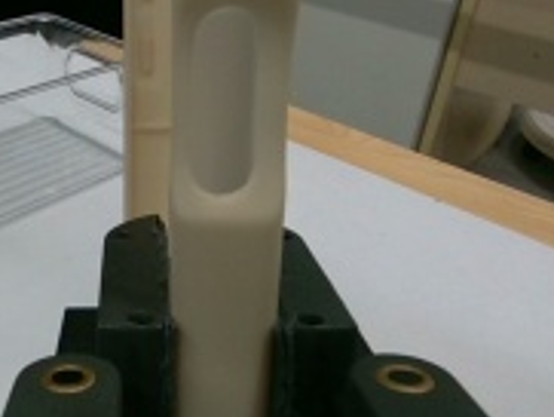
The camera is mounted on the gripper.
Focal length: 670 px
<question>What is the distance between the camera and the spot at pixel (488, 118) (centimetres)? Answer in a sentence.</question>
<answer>Looking through the camera, the spot at pixel (488, 118) is about 189.5 cm away.</answer>
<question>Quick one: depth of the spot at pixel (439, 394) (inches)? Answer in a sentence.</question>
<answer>The spot at pixel (439, 394) is at a depth of 2.9 in.</answer>
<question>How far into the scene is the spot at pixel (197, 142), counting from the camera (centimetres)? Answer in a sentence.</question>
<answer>Along the camera's viewing axis, the spot at pixel (197, 142) is 6.3 cm out.</answer>
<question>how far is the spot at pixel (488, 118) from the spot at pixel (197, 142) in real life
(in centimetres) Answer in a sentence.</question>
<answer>The actual distance between the spot at pixel (197, 142) and the spot at pixel (488, 118) is close to 192.4 cm.</answer>
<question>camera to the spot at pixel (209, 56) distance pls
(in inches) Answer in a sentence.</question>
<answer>The camera sees the spot at pixel (209, 56) at a depth of 2.4 in.</answer>
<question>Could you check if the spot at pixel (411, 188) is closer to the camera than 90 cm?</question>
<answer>Yes.</answer>
